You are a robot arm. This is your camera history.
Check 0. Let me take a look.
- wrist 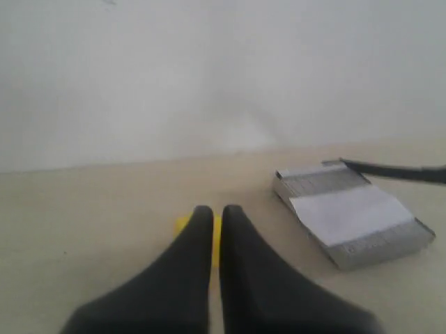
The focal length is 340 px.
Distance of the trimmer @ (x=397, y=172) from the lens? 23.6 inches.
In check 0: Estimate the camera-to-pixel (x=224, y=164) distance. 29.8 inches.
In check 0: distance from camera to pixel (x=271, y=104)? 29.7 inches.
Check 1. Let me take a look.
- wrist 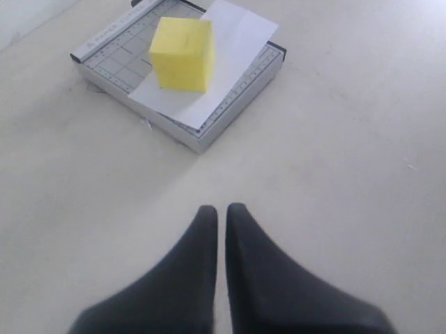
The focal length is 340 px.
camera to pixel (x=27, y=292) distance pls 13.4 inches.
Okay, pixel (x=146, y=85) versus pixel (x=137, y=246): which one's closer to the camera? Pixel (x=137, y=246).
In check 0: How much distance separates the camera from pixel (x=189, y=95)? 27.3 inches.
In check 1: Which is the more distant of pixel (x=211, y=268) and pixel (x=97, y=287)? Pixel (x=97, y=287).
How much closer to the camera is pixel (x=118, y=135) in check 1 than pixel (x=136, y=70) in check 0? 8.7 inches.
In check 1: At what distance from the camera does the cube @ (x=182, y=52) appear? 14.0 inches.
